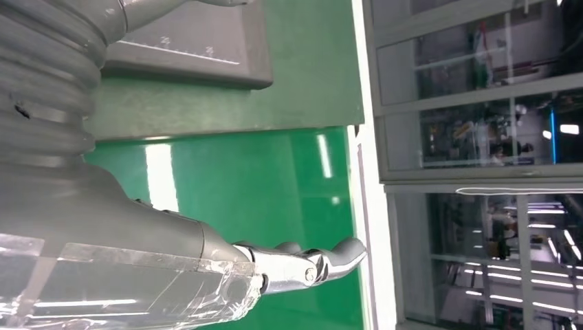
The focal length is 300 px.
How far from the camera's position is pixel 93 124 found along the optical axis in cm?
23.3
